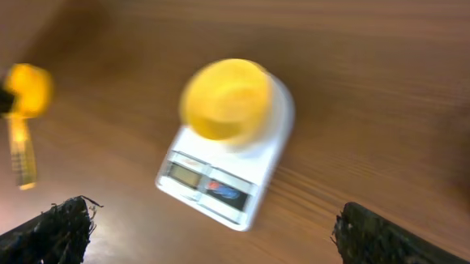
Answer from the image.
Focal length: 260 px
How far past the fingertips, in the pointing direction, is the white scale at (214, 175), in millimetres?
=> 229 mm.
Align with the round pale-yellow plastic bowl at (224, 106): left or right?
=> Right.
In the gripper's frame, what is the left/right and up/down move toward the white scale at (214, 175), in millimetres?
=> Left by 5 mm, then down by 154 mm.
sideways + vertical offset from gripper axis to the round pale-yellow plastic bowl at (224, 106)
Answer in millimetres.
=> Right by 10 mm, then down by 74 mm.
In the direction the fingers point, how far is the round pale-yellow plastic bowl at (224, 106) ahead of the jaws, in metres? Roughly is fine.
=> 0.29 m.
